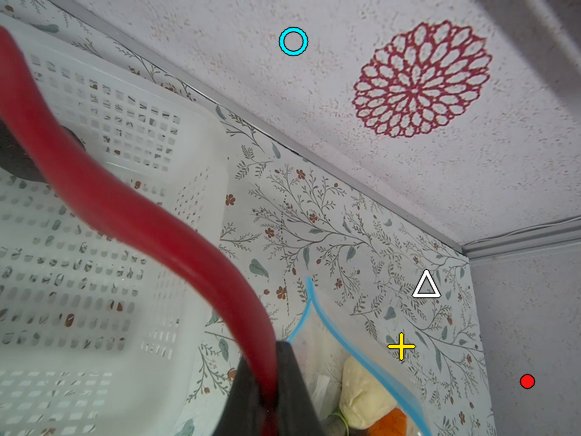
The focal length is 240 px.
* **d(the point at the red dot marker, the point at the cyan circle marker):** 73 centimeters
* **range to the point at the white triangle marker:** 53 centimeters
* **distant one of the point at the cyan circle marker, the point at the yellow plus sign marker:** the point at the yellow plus sign marker
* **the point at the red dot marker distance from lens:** 53 centimeters
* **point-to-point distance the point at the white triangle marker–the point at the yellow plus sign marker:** 15 centimeters
